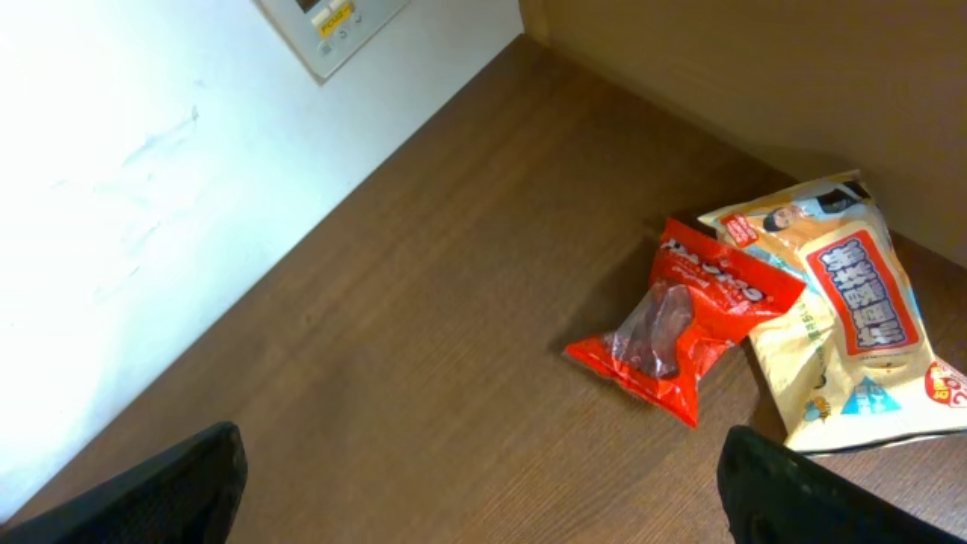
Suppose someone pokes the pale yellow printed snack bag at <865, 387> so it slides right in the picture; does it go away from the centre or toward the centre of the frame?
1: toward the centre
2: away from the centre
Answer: 2
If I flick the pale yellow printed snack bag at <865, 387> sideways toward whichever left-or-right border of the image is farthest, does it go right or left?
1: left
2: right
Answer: 1
